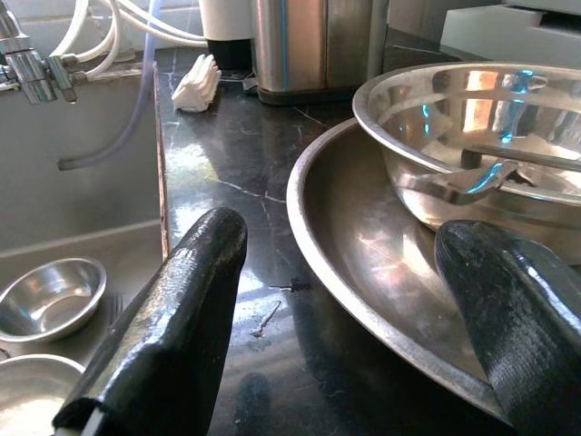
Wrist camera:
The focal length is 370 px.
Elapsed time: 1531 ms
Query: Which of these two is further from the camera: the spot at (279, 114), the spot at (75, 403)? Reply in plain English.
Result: The spot at (279, 114), by depth.
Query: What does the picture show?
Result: A gripper with two black fingers is over a dark, veined counter holding shiny metal bowls, beside a sink with more metal bowls in it.
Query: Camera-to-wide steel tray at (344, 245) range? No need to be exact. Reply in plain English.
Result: Around 15 centimetres.
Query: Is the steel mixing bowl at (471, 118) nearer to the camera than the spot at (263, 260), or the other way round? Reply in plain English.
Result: The spot at (263, 260) is closer to the camera.
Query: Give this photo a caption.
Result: Metal bowls on a dark counter next to a sink.
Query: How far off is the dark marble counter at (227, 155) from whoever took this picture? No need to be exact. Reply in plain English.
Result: That's 24 centimetres.
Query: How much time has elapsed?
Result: The elapsed time is 1531 ms.
